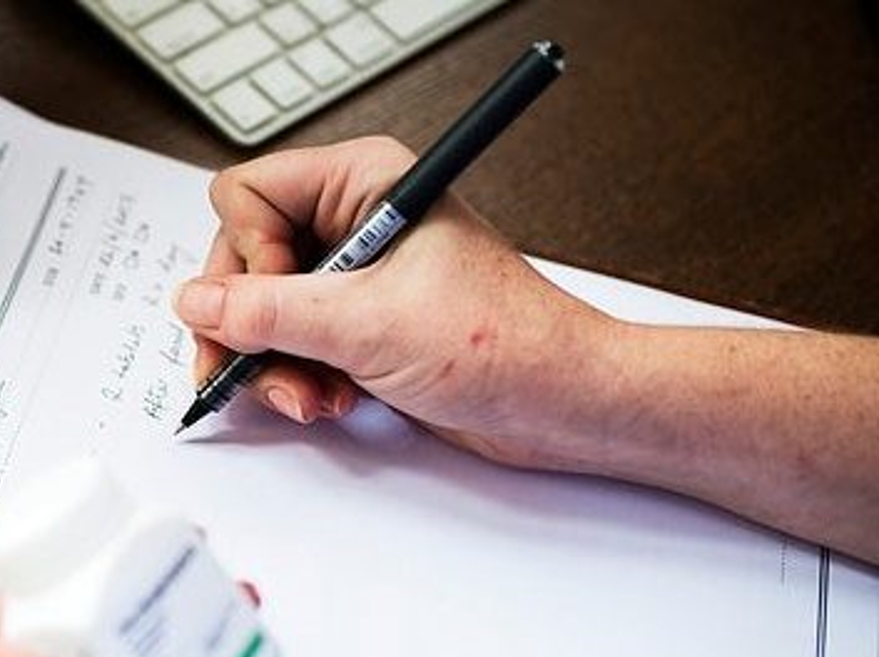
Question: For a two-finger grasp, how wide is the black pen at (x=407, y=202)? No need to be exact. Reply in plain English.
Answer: Maybe 1 cm.

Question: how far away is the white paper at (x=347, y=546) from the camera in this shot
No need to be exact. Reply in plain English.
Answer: 70 cm or so.

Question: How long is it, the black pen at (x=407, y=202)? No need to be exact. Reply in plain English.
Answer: It's 14 cm long.

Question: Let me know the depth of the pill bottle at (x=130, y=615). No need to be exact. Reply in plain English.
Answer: Roughly 59 cm from the viewpoint.

